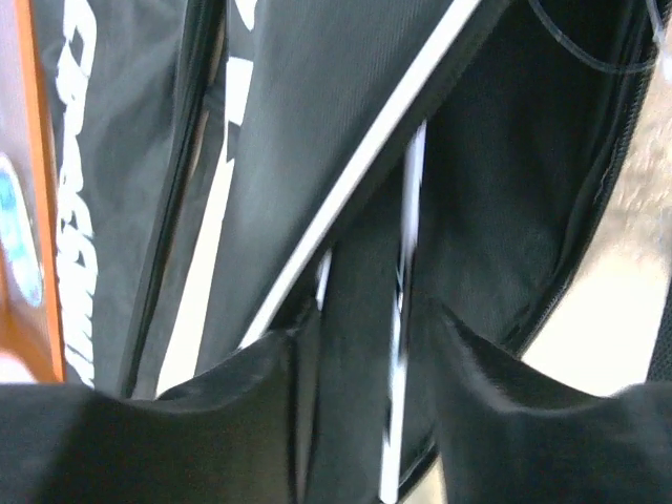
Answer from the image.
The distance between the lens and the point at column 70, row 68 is 33.8 centimeters.
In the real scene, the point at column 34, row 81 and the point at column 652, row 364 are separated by 47.5 centimeters, point to point.
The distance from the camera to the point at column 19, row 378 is 57.2 centimeters.
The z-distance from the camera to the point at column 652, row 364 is 15.6 centimeters.
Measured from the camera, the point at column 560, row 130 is 15.5 centimeters away.
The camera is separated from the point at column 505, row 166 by 16.5 centimeters.
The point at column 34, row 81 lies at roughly 40.0 centimeters from the camera.
